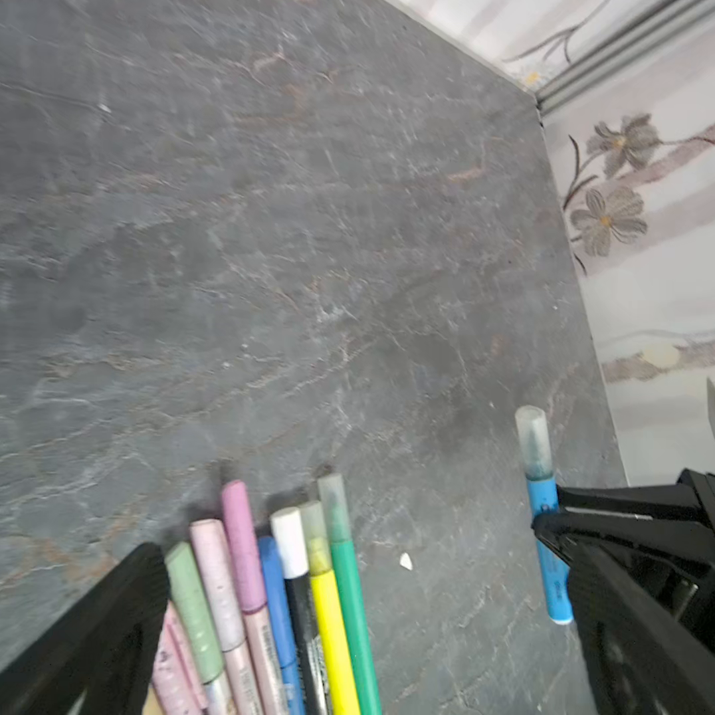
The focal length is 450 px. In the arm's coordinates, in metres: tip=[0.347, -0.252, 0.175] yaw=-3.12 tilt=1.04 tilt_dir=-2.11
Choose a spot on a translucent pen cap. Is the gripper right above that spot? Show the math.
Translucent pen cap: pixel (331, 484)
Spot straight below the gripper: (127, 527)
Offset right in the image ≈ 0.109 m
Offset up in the image ≈ 0.018 m
Image right, in the arm's axes = (cos(yaw), sin(yaw)) = (cos(-3.12), sin(-3.12)) = (-1.000, -0.022)
Image up, in the arm's axes = (-sin(yaw), cos(yaw)) = (0.022, -1.000)
Move = offset right · image right + offset up · image up = 0.109 · (-1.000, -0.022) + 0.018 · (0.022, -1.000) = (-0.109, -0.020) m
Goal = tip + move = (0.347, -0.252) + (-0.109, -0.020) = (0.238, -0.272) m
Distance to move = √((-0.109)² + (-0.020)²) = 0.111 m
Lined up (within 0.02 m)? 0.111 ≥ 0.02, so no
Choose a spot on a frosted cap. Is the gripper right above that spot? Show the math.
Frosted cap: pixel (287, 519)
Spot straight below the gripper: (127, 527)
Offset right in the image ≈ 0.078 m
Offset up in the image ≈ -0.001 m
Image right, in the arm's axes = (cos(yaw), sin(yaw)) = (cos(-3.12), sin(-3.12)) = (-1.000, -0.022)
Image up, in the arm's axes = (-sin(yaw), cos(yaw)) = (0.022, -1.000)
Move = offset right · image right + offset up · image up = 0.078 · (-1.000, -0.022) + (-0.001) · (0.022, -1.000) = (-0.078, -0.001) m
Goal = tip + move = (0.347, -0.252) + (-0.078, -0.001) = (0.269, -0.253) m
Distance to move = √((-0.078)² + (-0.001)²) = 0.078 m
Lined up (within 0.02 m)? 0.078 ≥ 0.02, so no
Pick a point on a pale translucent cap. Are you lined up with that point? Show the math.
Pale translucent cap: pixel (531, 420)
Spot straight below the gripper: (127, 527)
Offset right in the image ≈ 0.152 m
Offset up in the image ≈ 0.045 m
Image right, in the arm's axes = (cos(yaw), sin(yaw)) = (cos(-3.12), sin(-3.12)) = (-1.000, -0.022)
Image up, in the arm's axes = (-sin(yaw), cos(yaw)) = (0.022, -1.000)
Move = offset right · image right + offset up · image up = 0.152 · (-1.000, -0.022) + 0.045 · (0.022, -1.000) = (-0.151, -0.048) m
Goal = tip + move = (0.347, -0.252) + (-0.151, -0.048) = (0.196, -0.300) m
Distance to move = √((-0.151)² + (-0.048)²) = 0.158 m
Lined up (within 0.02 m)? 0.158 ≥ 0.02, so no
